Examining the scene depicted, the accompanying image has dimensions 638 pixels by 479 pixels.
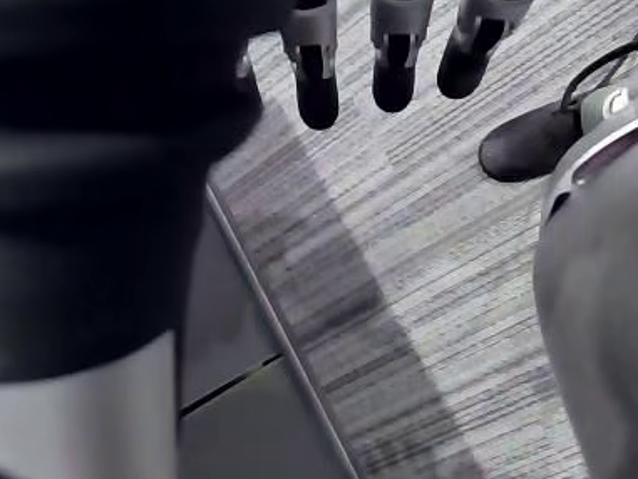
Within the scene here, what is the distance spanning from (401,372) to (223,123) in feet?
2.14

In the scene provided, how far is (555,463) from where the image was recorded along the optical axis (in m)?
0.60

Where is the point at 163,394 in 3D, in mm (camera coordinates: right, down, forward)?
(-22, 21, 72)

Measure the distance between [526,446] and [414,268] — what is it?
0.812 ft

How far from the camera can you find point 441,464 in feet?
2.16

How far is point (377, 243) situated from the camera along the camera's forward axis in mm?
675

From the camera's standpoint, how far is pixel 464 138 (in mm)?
616

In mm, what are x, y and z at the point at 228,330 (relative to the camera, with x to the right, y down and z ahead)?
(-72, 72, 409)

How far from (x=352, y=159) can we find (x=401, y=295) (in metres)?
0.19

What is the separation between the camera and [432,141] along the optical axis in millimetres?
632

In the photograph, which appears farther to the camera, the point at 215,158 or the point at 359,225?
the point at 359,225

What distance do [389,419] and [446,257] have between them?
9.18 inches

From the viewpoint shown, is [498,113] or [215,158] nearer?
[215,158]

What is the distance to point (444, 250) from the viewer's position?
638 millimetres

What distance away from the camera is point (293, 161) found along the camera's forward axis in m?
0.72

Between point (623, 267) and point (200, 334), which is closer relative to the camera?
point (623, 267)

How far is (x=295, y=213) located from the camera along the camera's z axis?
0.73 m

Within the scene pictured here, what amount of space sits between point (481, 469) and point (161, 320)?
0.67 meters

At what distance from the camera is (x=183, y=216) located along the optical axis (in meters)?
0.06

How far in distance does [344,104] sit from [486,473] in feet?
1.66

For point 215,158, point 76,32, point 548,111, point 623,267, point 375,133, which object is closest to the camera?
point 76,32

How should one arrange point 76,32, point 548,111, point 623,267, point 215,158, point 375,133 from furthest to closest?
point 375,133 > point 548,111 > point 623,267 > point 215,158 > point 76,32

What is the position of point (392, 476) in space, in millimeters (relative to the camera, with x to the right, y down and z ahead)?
(99, 315, 690)
